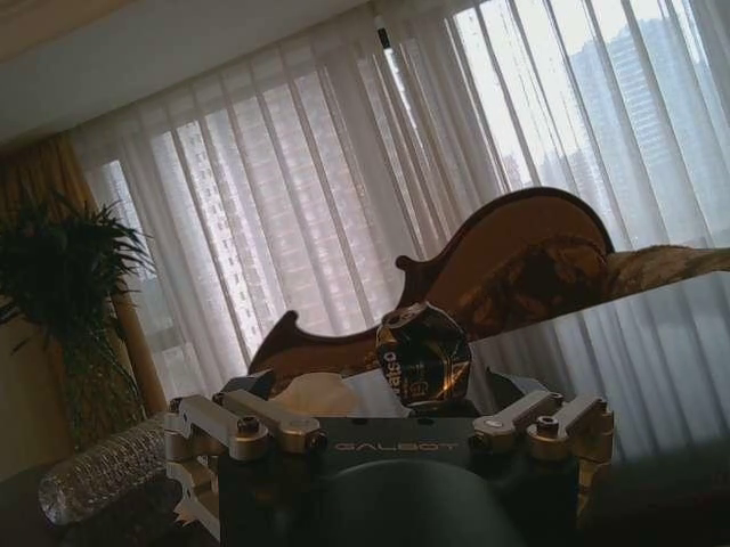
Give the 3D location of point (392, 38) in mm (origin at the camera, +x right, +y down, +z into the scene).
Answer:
(185, -1333, 2484)

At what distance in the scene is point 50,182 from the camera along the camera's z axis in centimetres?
262.5

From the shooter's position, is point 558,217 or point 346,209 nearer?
point 558,217

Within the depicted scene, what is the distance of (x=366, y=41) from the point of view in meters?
2.491

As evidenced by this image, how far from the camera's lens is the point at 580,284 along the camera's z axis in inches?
58.83

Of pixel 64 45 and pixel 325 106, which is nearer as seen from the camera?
pixel 64 45

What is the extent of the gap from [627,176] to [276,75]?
78.50 inches

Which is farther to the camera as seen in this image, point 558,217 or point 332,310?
point 332,310

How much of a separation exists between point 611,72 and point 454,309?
1.639 meters

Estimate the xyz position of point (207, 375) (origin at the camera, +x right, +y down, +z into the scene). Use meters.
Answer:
(-0.928, 0.606, 2.704)

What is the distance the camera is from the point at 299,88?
100.20 inches

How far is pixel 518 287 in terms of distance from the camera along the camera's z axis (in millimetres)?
1565

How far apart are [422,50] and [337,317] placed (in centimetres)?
156.8

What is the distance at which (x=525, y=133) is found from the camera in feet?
7.851

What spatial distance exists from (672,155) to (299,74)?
203.4 centimetres

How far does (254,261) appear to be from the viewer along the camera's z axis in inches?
103.29

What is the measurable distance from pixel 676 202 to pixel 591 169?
17.66 inches

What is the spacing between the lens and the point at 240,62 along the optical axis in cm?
255.9

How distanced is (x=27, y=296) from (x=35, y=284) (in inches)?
2.92

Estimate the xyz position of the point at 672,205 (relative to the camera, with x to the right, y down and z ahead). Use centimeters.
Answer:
(159.9, -36.0, 226.5)

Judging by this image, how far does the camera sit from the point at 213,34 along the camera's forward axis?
2108mm
